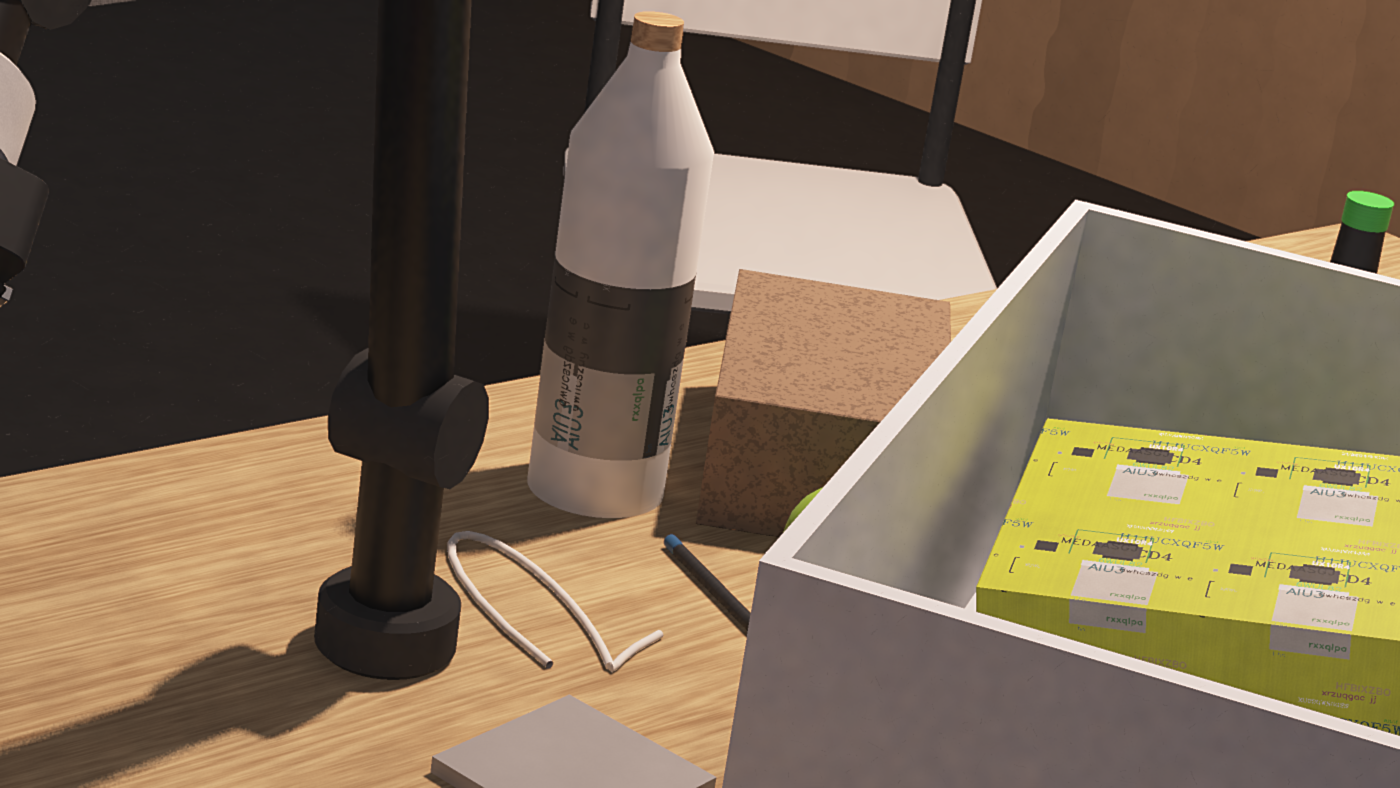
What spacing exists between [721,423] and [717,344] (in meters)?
0.316

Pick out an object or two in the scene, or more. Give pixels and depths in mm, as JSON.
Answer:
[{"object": "pen", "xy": [708, 580], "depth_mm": 1603}, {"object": "box", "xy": [806, 389], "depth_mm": 1681}]

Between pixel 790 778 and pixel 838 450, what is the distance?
49.4 centimetres

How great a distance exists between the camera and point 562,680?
1.484 metres

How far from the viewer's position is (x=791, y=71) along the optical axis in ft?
16.424

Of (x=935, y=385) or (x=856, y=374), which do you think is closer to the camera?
(x=935, y=385)

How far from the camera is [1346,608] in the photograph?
4.499 ft

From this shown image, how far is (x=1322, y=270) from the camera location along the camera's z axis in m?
1.632

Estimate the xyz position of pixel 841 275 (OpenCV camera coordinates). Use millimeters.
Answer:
(142, -119, 2684)

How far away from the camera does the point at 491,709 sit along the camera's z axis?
1.444 metres

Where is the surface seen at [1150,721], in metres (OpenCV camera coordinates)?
(0.188, 0.136, 1.116)

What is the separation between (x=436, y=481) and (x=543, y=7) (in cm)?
384.9

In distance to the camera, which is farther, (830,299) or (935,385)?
(830,299)

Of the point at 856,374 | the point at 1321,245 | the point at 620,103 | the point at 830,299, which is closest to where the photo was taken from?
the point at 620,103

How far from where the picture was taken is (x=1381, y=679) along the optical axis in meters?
1.358

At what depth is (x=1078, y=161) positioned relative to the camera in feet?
15.388

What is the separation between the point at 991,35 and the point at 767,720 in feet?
12.112

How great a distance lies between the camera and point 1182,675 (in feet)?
3.654
